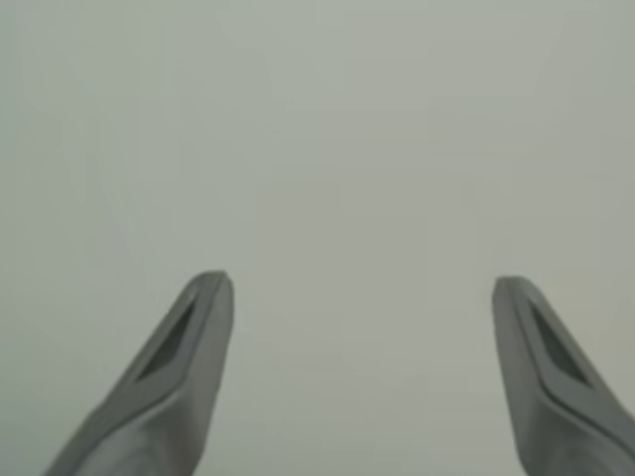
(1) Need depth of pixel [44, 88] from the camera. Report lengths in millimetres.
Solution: approx. 616 mm
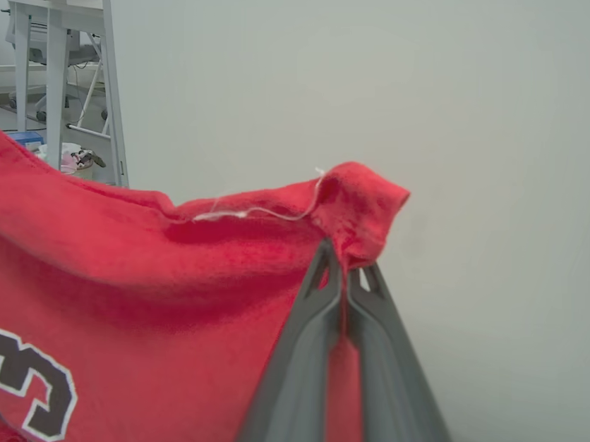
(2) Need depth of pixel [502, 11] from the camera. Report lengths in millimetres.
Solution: approx. 348 mm
